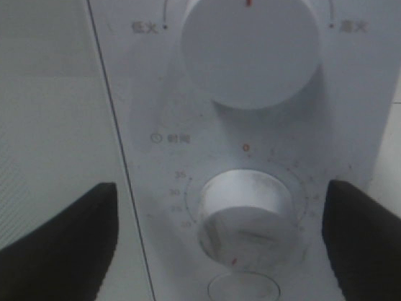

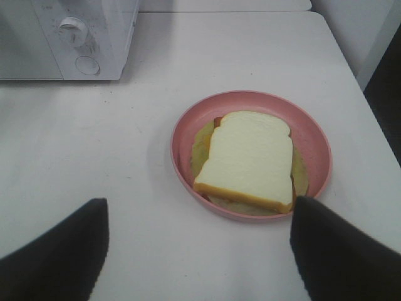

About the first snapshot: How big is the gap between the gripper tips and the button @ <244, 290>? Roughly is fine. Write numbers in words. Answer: eighty-three millimetres
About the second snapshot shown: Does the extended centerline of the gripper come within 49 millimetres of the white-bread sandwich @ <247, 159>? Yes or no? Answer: no
